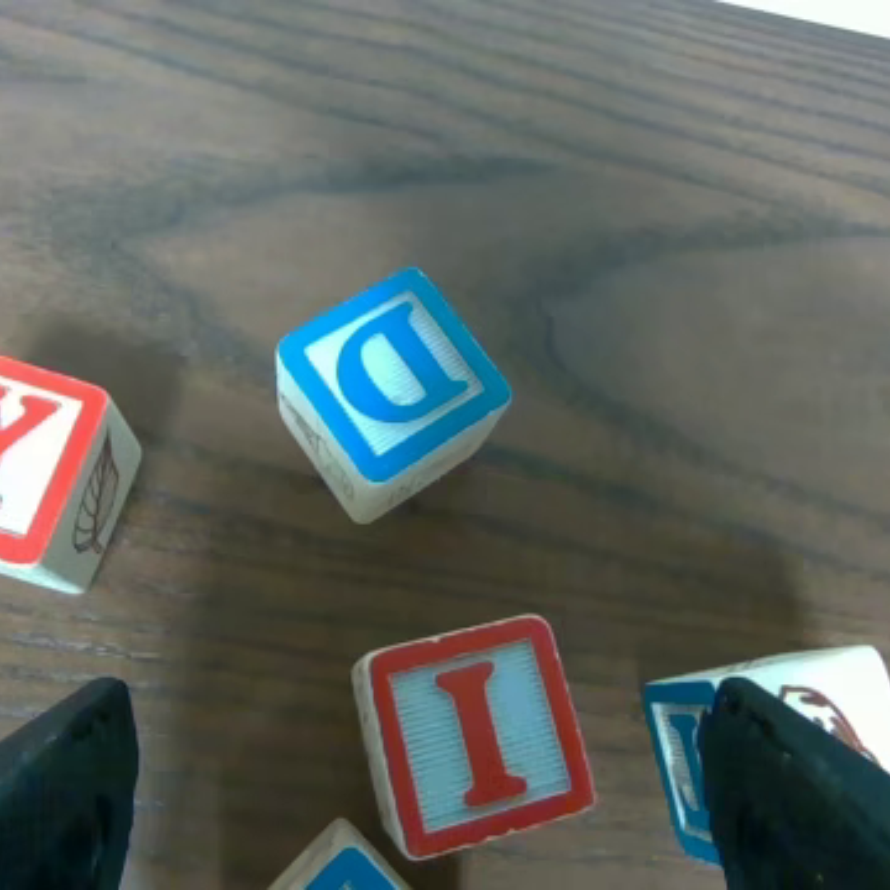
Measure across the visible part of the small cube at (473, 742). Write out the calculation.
True span: about 2.8 cm
Edges: (446, 635), (497, 837)
Span in pixels = sqrt((497 - 446)^2 + (837 - 635)^2) = 208 px
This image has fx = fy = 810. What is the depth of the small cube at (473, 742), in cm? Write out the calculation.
Depth = focal length * true span / span in pixels = 810 * 2.8 / 208 = 10.9 cm
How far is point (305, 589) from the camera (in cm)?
14.8
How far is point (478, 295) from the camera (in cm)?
17.2
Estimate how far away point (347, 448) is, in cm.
12.6
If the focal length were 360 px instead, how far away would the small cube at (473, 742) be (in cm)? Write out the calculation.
Depth = focal length * true span / span in pixels = 360 * 2.8 / 208 = 4.8 cm
